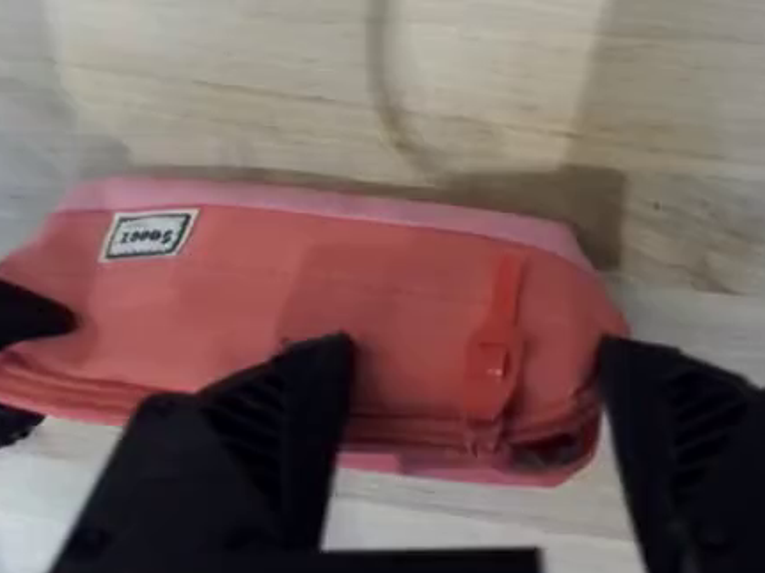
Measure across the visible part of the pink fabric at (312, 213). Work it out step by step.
Actual size ≈ 19.8 cm
Edge pixels: (77, 187), (578, 244)
Size in the image = √((578 - 77)² + (244 - 187)²) = 504 px
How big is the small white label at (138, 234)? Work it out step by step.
Actual size ≈ 3.1 cm
Edge pixels: (107, 237), (190, 231)
Size in the image = √((190 - 107)² + (237 - 231)²) = 83 px
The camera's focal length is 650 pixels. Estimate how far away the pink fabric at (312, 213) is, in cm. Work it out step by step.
Depth = focal length × actual size / size in the image = 650 × 19.8 / 504 = 25.5 cm
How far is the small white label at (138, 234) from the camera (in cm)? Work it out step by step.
Depth = focal length × actual size / size in the image = 650 × 3.1 / 83 = 24.3 cm
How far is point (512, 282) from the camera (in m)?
0.22
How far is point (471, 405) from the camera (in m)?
0.19
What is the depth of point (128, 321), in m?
0.22
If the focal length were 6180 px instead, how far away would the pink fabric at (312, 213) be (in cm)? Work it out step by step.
Depth = focal length × actual size / size in the image = 6180 × 19.8 / 504 = 242.8 cm
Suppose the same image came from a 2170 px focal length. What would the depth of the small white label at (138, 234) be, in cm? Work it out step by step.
Depth = focal length × actual size / size in the image = 2170 × 3.1 / 83 = 81.0 cm
